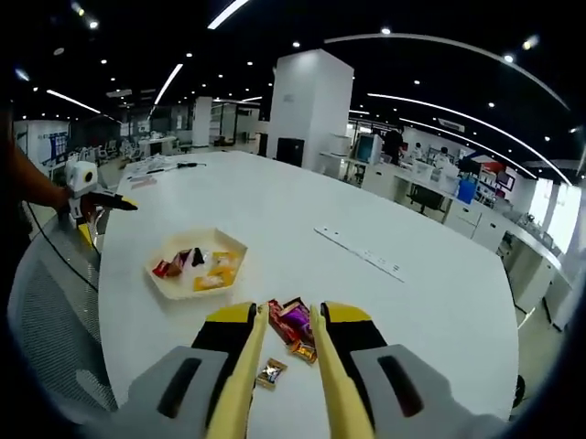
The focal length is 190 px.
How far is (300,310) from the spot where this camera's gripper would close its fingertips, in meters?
0.165

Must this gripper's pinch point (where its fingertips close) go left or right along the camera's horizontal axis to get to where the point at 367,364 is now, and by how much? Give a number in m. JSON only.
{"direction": "right", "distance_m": 0.016}

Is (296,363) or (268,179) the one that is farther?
(268,179)

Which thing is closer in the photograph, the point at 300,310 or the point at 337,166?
the point at 300,310

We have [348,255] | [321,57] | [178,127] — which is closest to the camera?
[348,255]

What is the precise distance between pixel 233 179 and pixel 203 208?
36.0 centimetres

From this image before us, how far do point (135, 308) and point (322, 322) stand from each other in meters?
0.333

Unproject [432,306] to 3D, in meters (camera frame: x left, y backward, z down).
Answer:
(-0.307, -0.303, 0.187)

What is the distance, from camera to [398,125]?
5.159 meters

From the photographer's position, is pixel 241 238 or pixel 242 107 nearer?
pixel 241 238

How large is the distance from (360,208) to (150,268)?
744 millimetres

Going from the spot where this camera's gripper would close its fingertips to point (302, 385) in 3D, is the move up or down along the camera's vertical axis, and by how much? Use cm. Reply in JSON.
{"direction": "down", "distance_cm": 15.5}

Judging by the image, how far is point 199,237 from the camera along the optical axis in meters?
0.423

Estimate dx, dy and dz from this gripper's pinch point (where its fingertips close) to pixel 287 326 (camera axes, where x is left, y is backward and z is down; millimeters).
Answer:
(16, -126, 99)

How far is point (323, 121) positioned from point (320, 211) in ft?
8.958

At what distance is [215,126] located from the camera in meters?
5.966

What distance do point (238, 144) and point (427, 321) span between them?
6.343m

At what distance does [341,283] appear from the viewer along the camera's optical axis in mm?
371

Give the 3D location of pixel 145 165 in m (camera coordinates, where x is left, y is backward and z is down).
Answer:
(1.011, -1.034, -0.388)

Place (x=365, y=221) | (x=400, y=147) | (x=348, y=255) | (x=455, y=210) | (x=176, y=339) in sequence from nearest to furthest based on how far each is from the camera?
(x=176, y=339) → (x=348, y=255) → (x=365, y=221) → (x=455, y=210) → (x=400, y=147)

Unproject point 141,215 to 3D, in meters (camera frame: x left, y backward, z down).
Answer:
(0.489, -0.501, -0.017)

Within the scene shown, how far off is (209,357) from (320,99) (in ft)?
10.732

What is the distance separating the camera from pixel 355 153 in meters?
2.482

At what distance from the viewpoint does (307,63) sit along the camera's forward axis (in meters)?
2.393

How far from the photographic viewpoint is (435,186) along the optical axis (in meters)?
1.813

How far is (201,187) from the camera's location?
0.785 metres

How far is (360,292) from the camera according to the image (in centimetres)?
34.8
